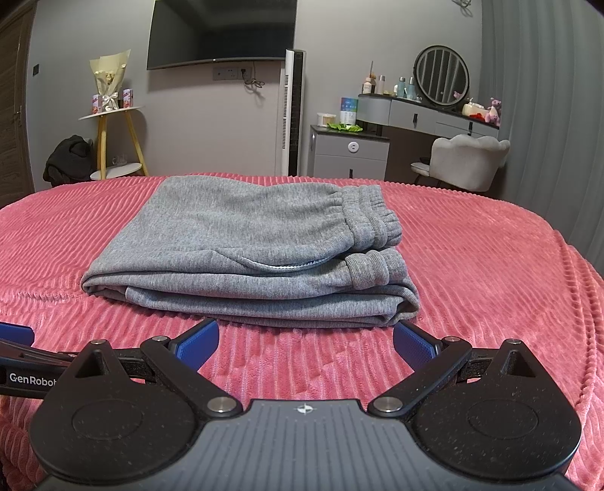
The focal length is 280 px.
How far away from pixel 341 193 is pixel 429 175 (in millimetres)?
1388

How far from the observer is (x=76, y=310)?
0.236m

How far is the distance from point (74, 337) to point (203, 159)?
1936 mm

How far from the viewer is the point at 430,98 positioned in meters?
1.641

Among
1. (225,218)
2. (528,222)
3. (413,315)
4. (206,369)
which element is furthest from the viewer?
(528,222)

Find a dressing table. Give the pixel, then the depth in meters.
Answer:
[426, 113], 1.386 meters

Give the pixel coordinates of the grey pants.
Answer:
[245, 246]

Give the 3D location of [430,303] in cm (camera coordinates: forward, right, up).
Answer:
(27.7, 13.8, -5.0)

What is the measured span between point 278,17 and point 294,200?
5.975 ft

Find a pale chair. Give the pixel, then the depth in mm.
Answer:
(468, 161), 1260 mm

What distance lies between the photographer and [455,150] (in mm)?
1258

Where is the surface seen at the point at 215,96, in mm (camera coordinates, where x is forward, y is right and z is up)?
(1695, -616, 1138)

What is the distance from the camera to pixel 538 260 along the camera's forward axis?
37.7cm

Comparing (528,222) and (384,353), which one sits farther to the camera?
(528,222)

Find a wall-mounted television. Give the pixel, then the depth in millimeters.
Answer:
[221,32], 1382 millimeters

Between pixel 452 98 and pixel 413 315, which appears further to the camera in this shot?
pixel 452 98

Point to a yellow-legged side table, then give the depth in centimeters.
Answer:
(103, 145), 138.9 centimeters

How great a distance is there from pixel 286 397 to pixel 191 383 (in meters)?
0.148

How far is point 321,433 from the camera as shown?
4.8 centimetres

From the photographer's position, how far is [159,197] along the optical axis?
38.7cm

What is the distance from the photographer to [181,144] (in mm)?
1827

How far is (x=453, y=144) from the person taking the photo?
125.1cm
